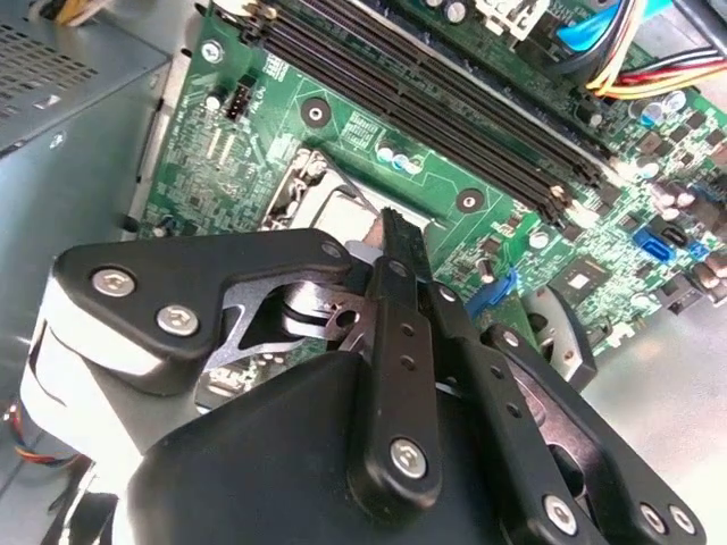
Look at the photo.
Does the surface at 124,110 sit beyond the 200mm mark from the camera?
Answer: no
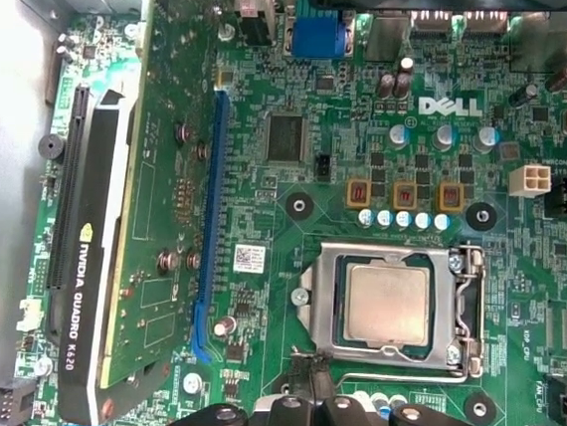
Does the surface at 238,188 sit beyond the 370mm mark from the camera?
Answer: no
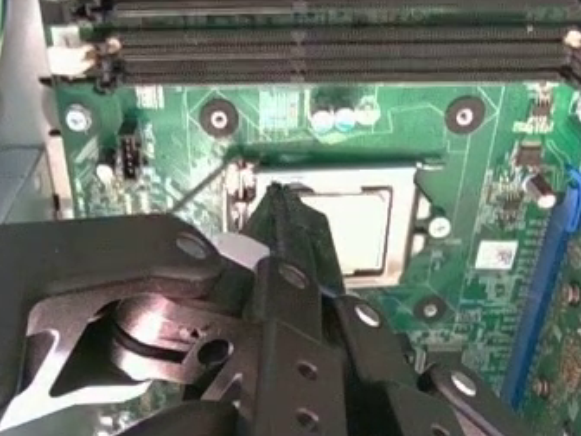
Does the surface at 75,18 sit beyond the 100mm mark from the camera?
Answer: yes
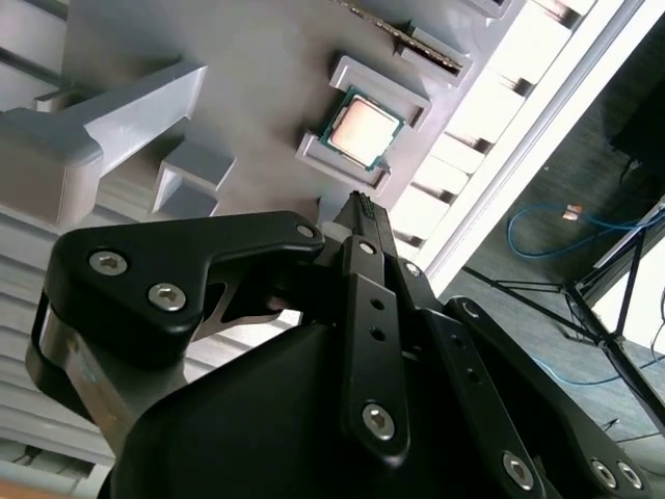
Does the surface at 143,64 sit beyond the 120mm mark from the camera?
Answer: yes
